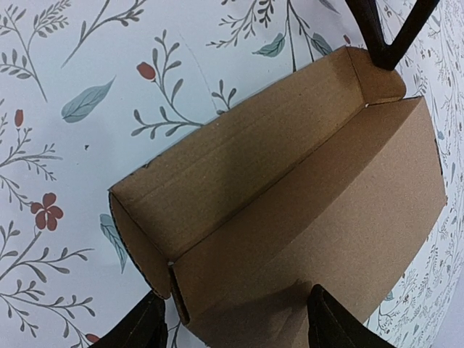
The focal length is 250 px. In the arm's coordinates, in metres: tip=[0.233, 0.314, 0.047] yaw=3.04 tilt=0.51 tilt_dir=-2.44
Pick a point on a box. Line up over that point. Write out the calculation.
Box: at (312, 186)
Going straight down, the gripper lands at: (236, 300)
Offset right in the image ≈ 0.042 m
Offset up in the image ≈ 0.044 m
Image right, in the arm's axes = (cos(yaw), sin(yaw)) = (cos(3.04), sin(3.04)) = (-0.995, 0.101)
Image up, in the arm's axes = (-sin(yaw), cos(yaw)) = (-0.101, -0.995)
Move = offset right × image right + offset up × image up = 0.042 × (-0.995, 0.101) + 0.044 × (-0.101, -0.995) = (-0.046, -0.040) m
Target = tip + move = (0.233, 0.314) + (-0.046, -0.040) = (0.187, 0.274) m
Distance to move = √((-0.046)² + (-0.040)²) = 0.061 m
Already lined up (within 0.02 m)? 0.061 ≥ 0.02, so no
